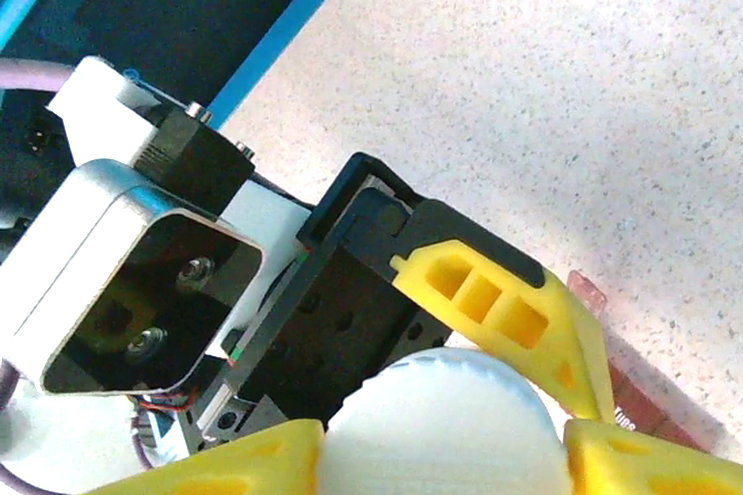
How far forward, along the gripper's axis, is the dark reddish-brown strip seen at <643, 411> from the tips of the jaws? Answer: around 15.4 centimetres
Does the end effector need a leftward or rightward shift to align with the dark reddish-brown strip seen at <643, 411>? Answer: right
